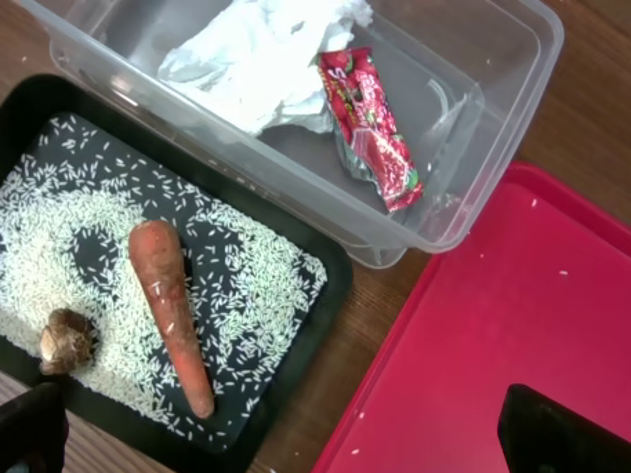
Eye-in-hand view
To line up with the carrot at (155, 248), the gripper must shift left.
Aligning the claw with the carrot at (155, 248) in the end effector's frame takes 8.9 cm to the left and 6.2 cm down.
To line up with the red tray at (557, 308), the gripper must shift right.
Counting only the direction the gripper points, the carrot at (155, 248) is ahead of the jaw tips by 20.3 cm.
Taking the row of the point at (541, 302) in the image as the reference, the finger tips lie below it.
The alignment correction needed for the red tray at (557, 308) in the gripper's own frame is 22.8 cm to the right and 13.7 cm down.
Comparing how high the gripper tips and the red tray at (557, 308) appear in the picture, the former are lower.
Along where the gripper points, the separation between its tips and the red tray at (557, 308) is 24.5 cm.
